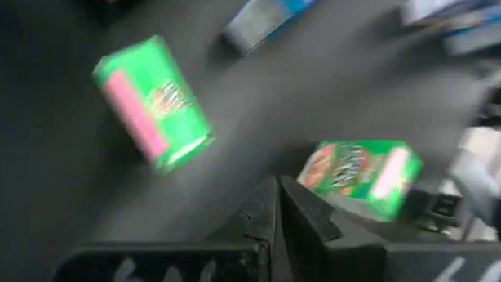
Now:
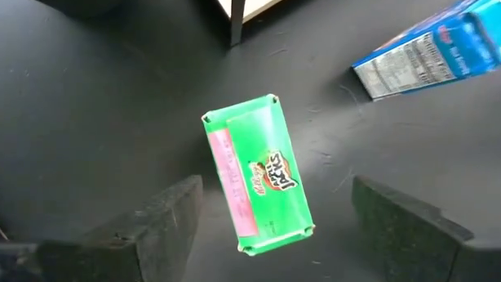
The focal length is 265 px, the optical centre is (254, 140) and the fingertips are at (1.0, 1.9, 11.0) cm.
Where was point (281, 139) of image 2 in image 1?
[171, 71]
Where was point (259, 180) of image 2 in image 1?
[160, 103]
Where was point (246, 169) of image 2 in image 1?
[148, 98]
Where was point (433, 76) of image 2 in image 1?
[278, 18]
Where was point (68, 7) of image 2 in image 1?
out of view
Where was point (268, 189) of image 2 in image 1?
[168, 109]
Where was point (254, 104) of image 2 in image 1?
[141, 45]
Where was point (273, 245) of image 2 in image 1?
[186, 156]
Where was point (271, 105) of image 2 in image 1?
[155, 45]
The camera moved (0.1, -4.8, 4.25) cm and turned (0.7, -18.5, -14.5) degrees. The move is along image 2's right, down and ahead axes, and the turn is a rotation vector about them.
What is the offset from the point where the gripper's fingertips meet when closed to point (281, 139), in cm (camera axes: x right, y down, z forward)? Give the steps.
Same point in image 1: (171, 71)
Lens distortion: small
With the camera's turn undone = (171, 71) rotated by (-0.7, 18.5, 14.5) degrees = (277, 70)
Disparity in y = 70 - 139 = -69 px
Pixels from centre = 70 - 140 = -70 px
Depth = (focal length * move down - pixels from centre * move ahead) / disparity = (265 * (-4.8) - (-70) * 4.25) / (-69) = (-1272 - (-297.5)) / (-69) = -974.5 / (-69) = 14.1 cm
Right of the camera = (x - centre x) * depth / focal length = (281 - 254) * 14.1 / 265 = 1.4 cm
Down from the camera = (y - centre y) * depth / focal length = (139 - 140) * 14.1 / 265 = -0.1 cm
Offset = (right, down, depth) - fingertips = (1.4, -0.1, 14.1) - (1.0, 1.9, 11.0) = (0.4, -2.0, 3.1) cm
Would closing now pinch that exact spot? no
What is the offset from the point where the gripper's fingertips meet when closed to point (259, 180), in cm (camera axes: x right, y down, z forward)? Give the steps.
Same point in image 1: (160, 103)
Lens distortion: small
With the camera's turn undone = (160, 103) rotated by (-0.7, 18.5, 14.5) degrees = (259, 97)
Disparity in y = 97 - 180 = -83 px
Pixels from centre = 97 - 140 = -43 px
Depth = (focal length * move down - pixels from centre * move ahead) / disparity = (265 * (-4.8) - (-43) * 4.25) / (-83) = (-1272 - (-182.75)) / (-83) = -1089.25 / (-83) = 13.1 cm
Right of the camera = (x - centre x) * depth / focal length = (259 - 254) * 13.1 / 265 = 0.2 cm
Down from the camera = (y - centre y) * depth / focal length = (180 - 140) * 13.1 / 265 = 2.0 cm
Offset = (right, down, depth) - fingertips = (0.2, 2.0, 13.1) - (1.0, 1.9, 11.0) = (-0.8, 0.1, 2.1) cm
Would closing now pinch that exact spot? no
